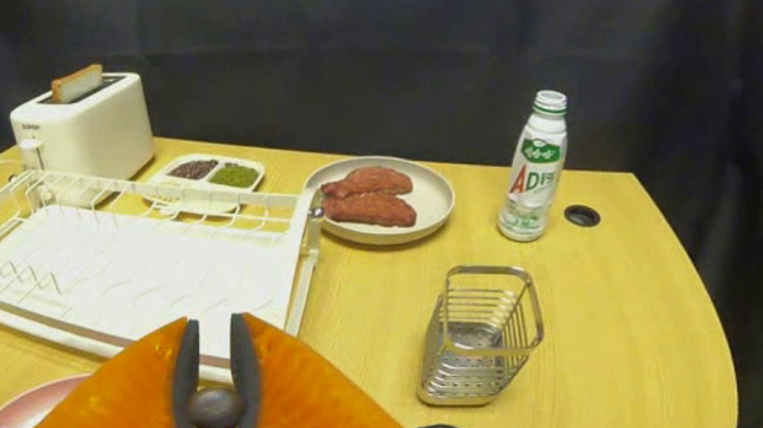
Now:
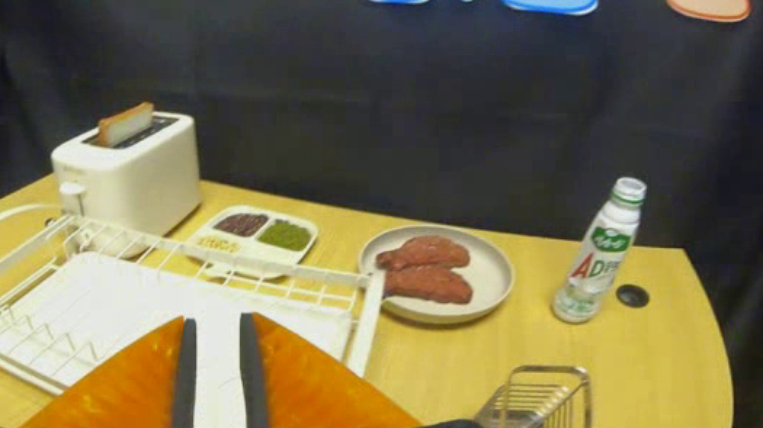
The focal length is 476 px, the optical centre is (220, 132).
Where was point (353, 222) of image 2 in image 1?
[298, 161]
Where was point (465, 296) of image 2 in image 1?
[409, 219]
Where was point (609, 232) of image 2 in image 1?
[537, 143]
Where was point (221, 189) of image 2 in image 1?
[174, 142]
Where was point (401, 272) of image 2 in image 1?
[345, 199]
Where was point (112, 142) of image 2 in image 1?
[65, 100]
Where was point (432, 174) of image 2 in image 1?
[370, 113]
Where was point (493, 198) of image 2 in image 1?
[432, 131]
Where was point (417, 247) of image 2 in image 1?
[360, 177]
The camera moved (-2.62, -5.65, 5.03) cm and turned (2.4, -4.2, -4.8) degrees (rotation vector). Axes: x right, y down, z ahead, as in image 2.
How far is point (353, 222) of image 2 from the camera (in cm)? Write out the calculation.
Same point in image 1: (298, 161)
Lens distortion: too large to triangulate
Depth ~ 69.2 cm
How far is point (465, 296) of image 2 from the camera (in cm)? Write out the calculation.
Same point in image 1: (409, 219)
Lens distortion: too large to triangulate
Depth ~ 45.7 cm
